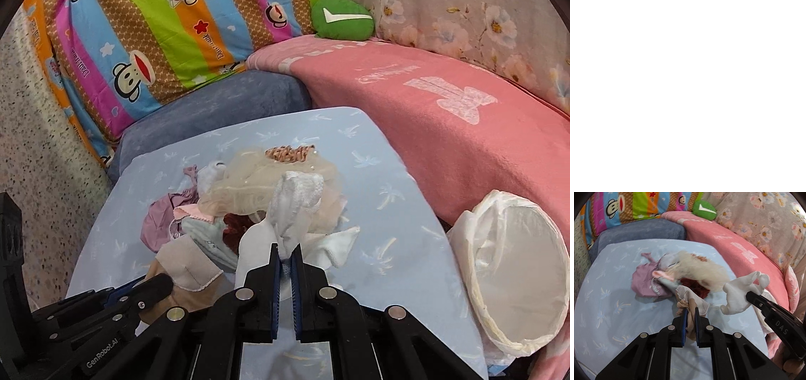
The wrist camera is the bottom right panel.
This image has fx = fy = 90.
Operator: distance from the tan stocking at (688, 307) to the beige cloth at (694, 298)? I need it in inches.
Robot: 0.9 inches
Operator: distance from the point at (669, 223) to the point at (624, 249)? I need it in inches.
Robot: 20.9 inches
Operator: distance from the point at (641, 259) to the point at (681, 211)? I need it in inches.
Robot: 37.8 inches
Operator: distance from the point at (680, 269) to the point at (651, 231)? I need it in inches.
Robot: 19.9 inches
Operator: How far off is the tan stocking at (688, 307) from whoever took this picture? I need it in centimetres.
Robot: Roughly 12.3 centimetres.
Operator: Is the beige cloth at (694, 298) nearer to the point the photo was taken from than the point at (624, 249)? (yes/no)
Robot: Yes
